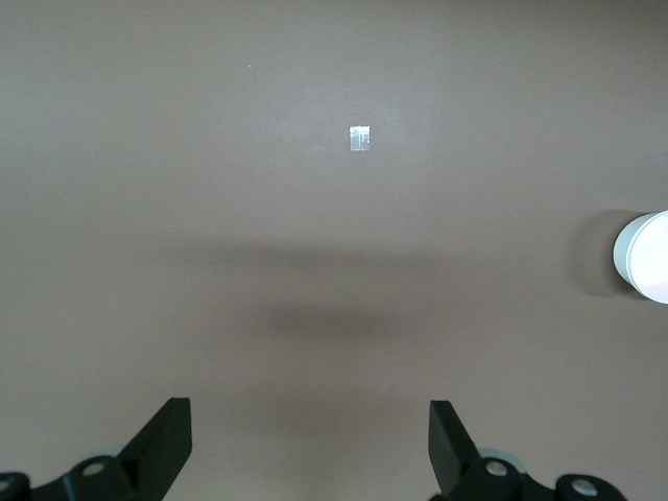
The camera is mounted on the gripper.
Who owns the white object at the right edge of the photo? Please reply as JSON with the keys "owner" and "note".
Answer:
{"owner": null, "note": "The photo doesn't show who owns it, so I can't tell."}
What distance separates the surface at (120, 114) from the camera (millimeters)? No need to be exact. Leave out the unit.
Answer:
502
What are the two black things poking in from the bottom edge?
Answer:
The gripper's fingers.
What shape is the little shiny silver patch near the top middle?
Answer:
Roughly rectangular, almost square.
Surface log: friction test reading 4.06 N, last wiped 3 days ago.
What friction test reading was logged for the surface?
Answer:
The logged friction test reading for the surface is 4.06 N.
